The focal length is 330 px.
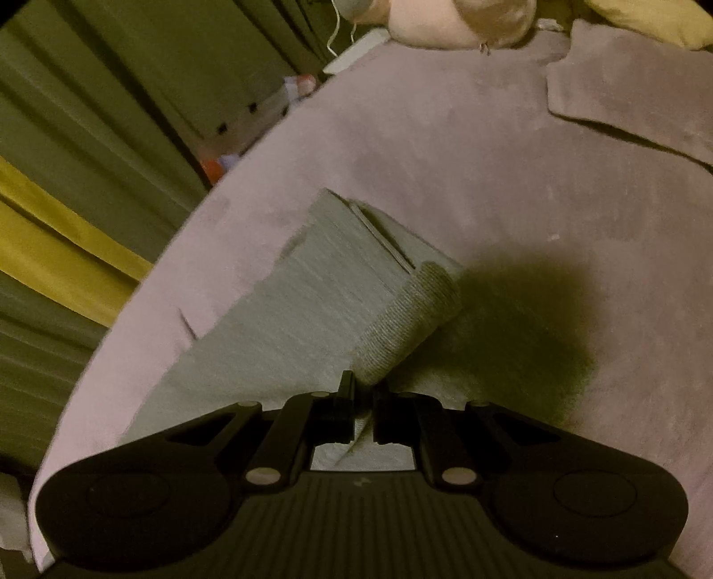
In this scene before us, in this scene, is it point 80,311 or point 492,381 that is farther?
point 80,311

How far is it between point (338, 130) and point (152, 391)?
36.6 centimetres

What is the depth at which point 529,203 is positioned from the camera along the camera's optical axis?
23.3 cm

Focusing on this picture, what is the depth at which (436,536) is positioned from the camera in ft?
0.138

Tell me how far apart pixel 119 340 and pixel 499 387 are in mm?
455

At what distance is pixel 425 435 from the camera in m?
0.073

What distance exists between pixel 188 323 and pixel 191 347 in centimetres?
3.0

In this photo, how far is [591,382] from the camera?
6.91 inches

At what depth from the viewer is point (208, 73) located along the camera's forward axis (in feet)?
2.652

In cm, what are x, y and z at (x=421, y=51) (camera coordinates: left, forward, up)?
(-8.5, 37.2, 37.7)

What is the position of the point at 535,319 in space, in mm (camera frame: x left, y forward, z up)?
(-117, 203, -7)

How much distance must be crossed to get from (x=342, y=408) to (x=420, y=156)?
0.876 feet

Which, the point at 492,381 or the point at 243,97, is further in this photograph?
the point at 243,97

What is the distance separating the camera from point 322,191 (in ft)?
1.022

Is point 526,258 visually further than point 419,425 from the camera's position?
Yes

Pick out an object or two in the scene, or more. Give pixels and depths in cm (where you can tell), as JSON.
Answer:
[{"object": "pants", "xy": [311, 303], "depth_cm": 26.7}, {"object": "pale cushion", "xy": [459, 22]}, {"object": "bed", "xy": [512, 169], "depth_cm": 24.9}]

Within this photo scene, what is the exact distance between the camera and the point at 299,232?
302mm

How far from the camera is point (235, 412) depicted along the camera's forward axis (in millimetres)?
84
